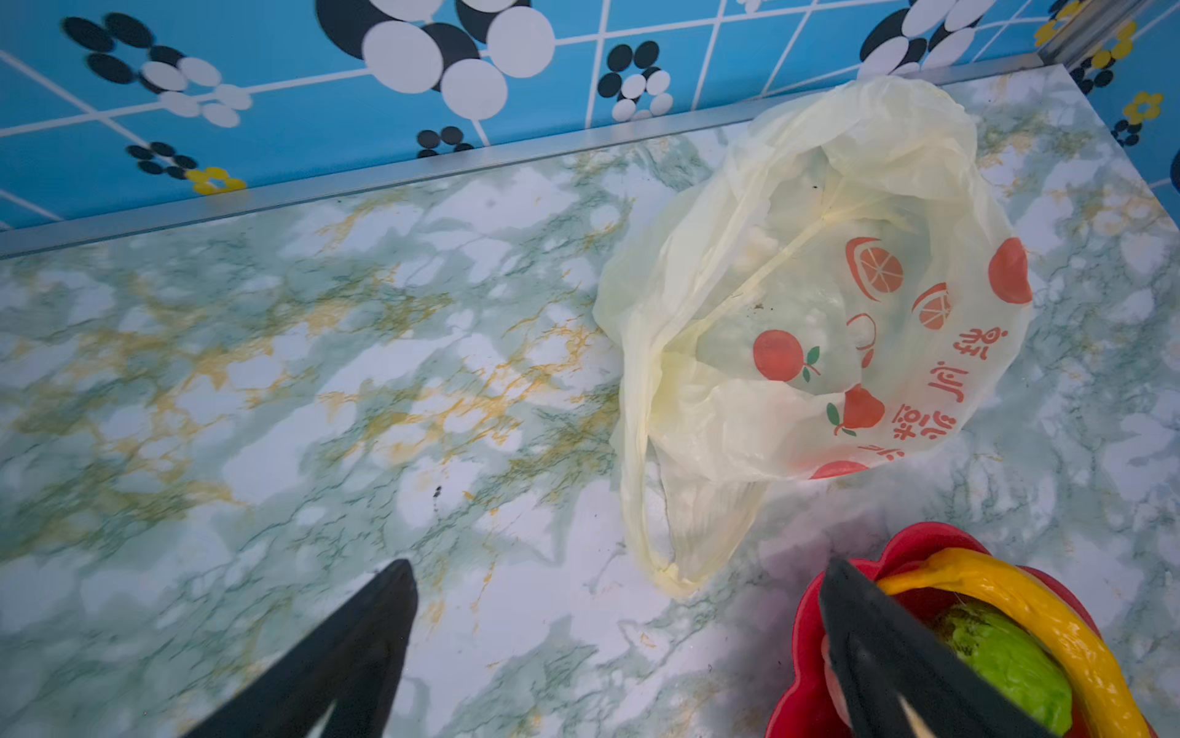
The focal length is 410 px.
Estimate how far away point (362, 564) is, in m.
0.283
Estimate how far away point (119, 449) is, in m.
0.287
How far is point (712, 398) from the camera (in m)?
0.268
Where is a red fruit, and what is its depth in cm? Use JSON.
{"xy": [1010, 262], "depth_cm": 28.5}
